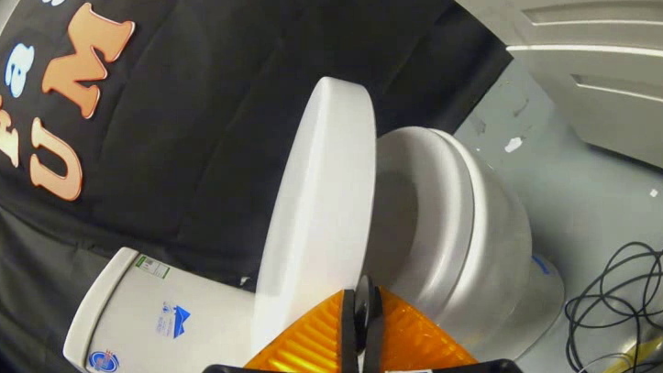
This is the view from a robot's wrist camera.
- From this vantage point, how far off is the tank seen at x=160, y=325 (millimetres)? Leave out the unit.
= 385
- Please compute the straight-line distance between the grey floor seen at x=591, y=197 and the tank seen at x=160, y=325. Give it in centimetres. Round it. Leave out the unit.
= 82
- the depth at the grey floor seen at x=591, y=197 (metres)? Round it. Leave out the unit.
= 0.41
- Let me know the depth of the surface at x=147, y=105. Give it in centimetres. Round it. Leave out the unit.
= 83
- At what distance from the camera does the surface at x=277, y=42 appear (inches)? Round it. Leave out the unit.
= 32
